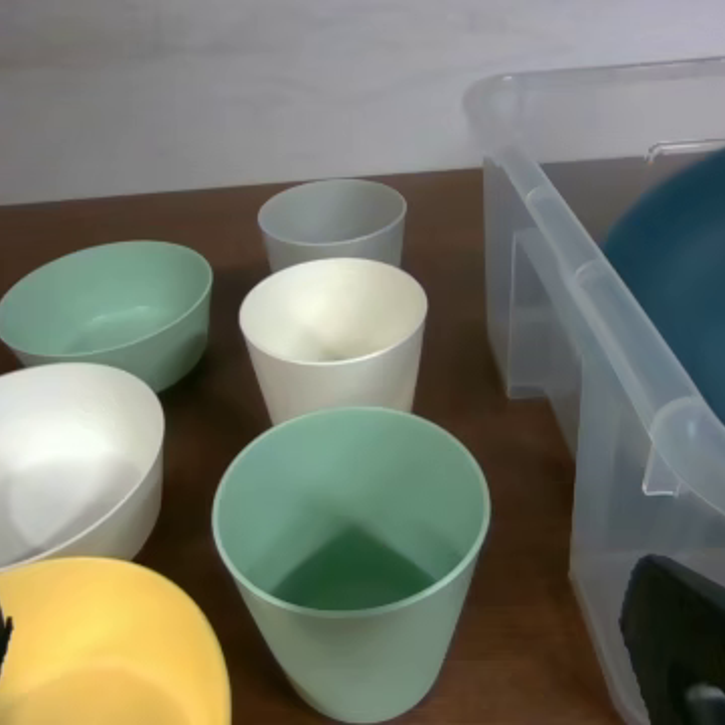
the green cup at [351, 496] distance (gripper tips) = 138 millimeters
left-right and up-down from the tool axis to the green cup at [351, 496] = right by 11 millimeters, then down by 72 millimeters
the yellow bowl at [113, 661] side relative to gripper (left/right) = left
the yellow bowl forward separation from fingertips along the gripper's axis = 91 millimeters
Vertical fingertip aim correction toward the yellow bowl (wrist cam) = down
